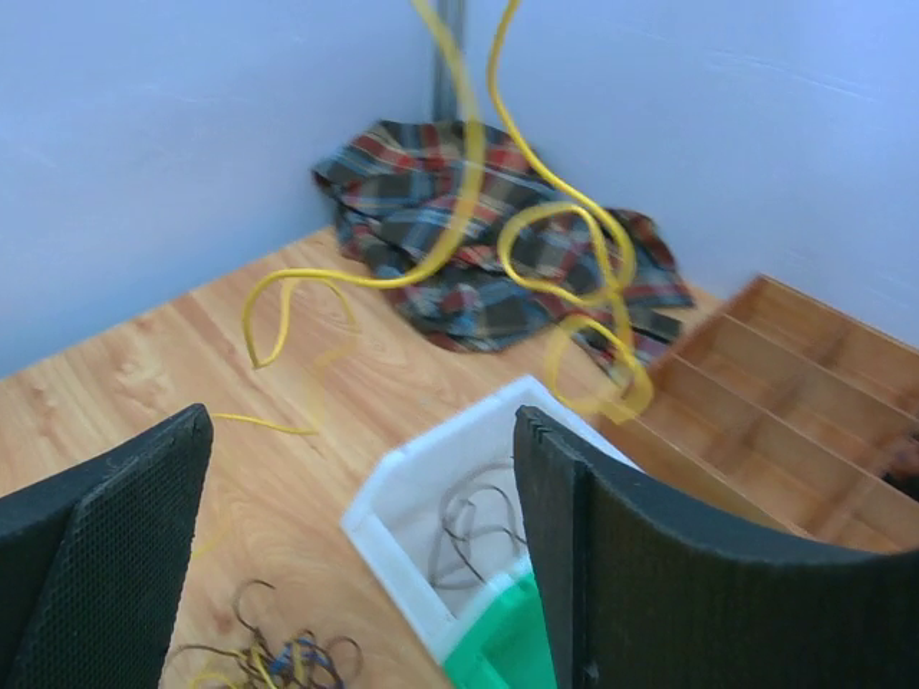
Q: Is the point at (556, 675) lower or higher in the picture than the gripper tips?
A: Lower.
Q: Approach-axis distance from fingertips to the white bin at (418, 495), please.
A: 138 mm.
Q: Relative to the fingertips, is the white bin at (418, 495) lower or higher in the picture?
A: Lower.
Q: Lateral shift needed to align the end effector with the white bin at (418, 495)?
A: 29 mm to the right.
